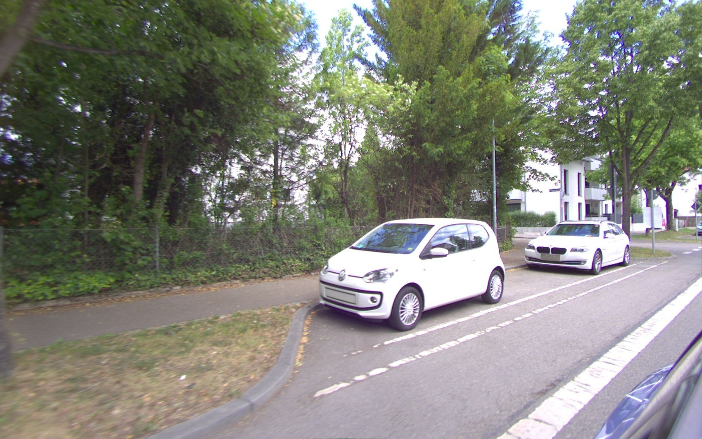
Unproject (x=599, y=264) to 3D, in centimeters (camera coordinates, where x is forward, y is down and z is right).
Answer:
(990, 130, 692)

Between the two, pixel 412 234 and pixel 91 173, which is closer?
pixel 412 234

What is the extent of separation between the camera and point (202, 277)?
22.8 feet

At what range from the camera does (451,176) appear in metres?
12.1

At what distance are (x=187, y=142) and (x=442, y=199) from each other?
800 centimetres

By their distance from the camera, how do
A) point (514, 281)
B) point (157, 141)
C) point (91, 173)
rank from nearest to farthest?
point (157, 141) < point (91, 173) < point (514, 281)

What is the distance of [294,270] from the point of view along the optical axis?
8.27 meters

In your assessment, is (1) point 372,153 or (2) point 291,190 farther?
(1) point 372,153

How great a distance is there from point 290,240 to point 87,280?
3987 mm

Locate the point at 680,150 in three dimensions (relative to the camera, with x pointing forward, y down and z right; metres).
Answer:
(26.82, -4.59, 24.72)

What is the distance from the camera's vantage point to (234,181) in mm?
8844

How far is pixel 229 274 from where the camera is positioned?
733 cm

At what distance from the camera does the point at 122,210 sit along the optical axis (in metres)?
6.45

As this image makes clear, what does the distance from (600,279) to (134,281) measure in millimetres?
10191

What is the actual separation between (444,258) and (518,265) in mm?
6771

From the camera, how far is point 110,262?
21.5ft

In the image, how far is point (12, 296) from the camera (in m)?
5.29

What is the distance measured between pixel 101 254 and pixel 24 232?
106cm

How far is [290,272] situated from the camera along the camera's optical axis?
8.20m

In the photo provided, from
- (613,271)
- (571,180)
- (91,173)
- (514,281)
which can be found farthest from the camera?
(571,180)

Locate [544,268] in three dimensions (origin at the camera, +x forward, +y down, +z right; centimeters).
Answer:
(1068, 150, 583)

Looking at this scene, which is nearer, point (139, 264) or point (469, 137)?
point (139, 264)

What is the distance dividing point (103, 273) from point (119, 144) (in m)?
2.69
